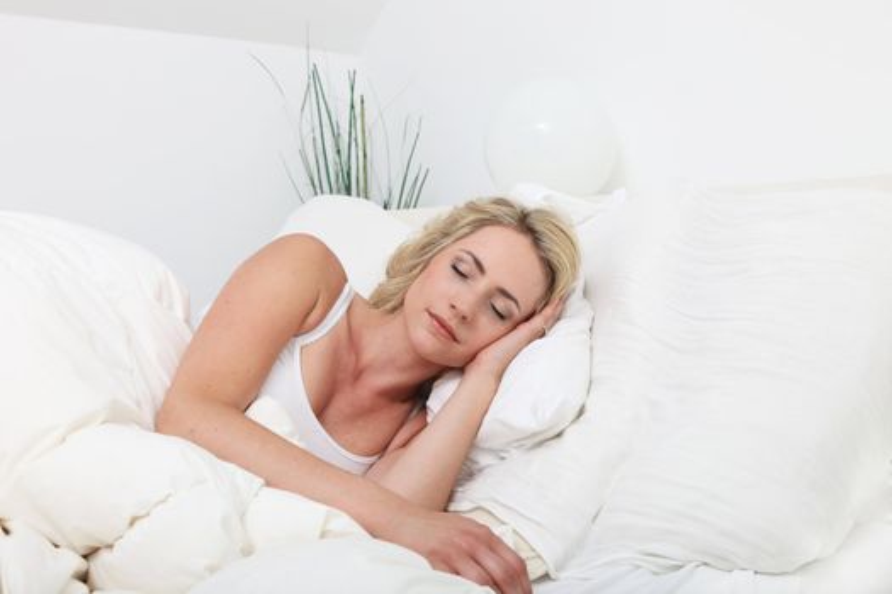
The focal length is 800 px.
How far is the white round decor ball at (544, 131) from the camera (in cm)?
186.8
